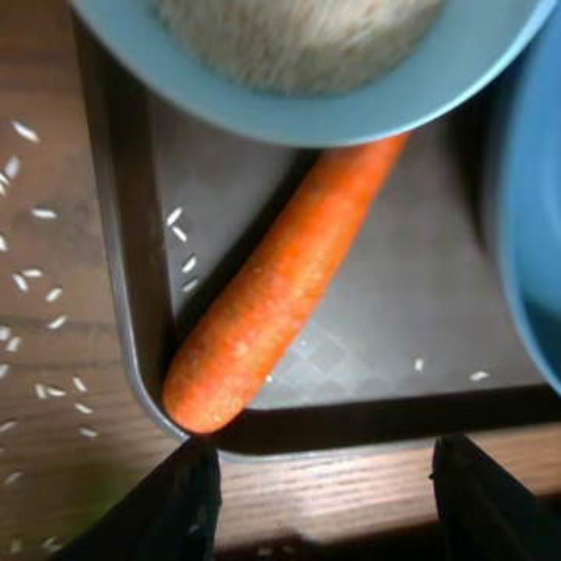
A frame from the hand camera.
- fingertip advance needed to reach the light-blue cup at (482,33): 73 millimeters
- the long orange carrot at (228,356) left/right of gripper: Left
- side shift to align with the light-blue cup at (482,33): Right by 40 millimeters
- the long orange carrot at (228,356) depth estimate: 163 millimeters
